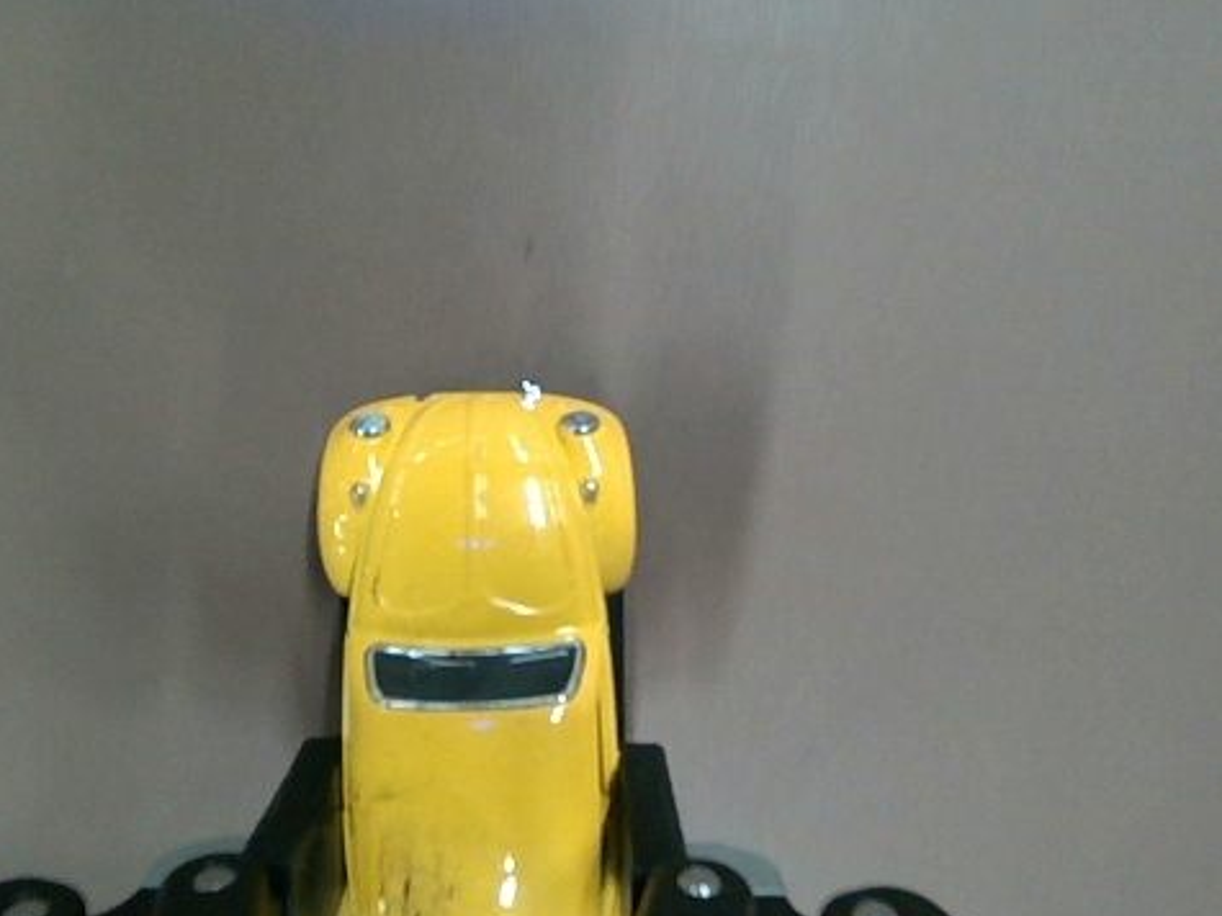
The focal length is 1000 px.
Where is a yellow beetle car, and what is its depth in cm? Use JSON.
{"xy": [477, 510], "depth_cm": 13.1}
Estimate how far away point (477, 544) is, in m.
0.13
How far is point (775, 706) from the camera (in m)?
0.17
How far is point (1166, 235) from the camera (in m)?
0.17
